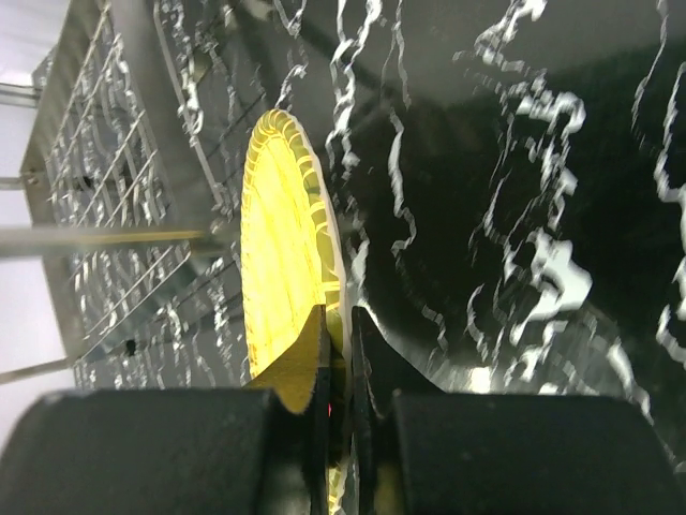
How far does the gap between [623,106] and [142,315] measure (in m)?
0.384

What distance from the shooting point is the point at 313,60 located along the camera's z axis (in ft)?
0.962

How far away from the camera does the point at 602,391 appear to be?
197 mm

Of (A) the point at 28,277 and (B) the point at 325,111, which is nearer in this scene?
(B) the point at 325,111

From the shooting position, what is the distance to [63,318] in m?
0.546

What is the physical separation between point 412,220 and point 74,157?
589mm

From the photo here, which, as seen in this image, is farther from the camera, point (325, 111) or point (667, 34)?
point (325, 111)

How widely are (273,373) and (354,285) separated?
0.206 m

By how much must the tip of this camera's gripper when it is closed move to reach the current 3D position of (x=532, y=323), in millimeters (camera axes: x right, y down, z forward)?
(97, 12, 66)

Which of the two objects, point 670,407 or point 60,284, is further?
point 60,284

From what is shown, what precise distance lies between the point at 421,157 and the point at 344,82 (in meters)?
0.080

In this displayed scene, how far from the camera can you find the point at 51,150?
55.7cm

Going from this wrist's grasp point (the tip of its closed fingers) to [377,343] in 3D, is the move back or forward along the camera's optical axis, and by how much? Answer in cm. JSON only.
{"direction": "back", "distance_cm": 4.4}

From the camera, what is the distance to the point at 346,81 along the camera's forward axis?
276mm

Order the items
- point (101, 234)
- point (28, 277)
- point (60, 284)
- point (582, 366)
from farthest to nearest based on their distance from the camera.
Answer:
point (28, 277) > point (60, 284) > point (101, 234) > point (582, 366)

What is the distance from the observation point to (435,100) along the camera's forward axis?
23.7cm

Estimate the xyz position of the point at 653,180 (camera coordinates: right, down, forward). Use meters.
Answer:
(0.129, -0.034, 0.175)

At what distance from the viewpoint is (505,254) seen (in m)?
0.220

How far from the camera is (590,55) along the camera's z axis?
185mm

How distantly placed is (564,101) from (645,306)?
99 millimetres

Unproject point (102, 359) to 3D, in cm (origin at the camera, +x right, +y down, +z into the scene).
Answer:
(-39.0, 15.6, 66.2)

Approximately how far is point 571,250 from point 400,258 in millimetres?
99

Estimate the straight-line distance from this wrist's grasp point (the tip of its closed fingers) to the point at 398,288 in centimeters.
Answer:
12.4

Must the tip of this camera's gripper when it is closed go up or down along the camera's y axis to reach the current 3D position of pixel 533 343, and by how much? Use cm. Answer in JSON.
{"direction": "down", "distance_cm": 2.3}

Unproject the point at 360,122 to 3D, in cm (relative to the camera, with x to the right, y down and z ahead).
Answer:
(0.9, -9.0, 27.3)

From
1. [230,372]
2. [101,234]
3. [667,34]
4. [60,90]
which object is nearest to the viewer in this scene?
[667,34]

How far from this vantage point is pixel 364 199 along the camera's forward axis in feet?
0.910
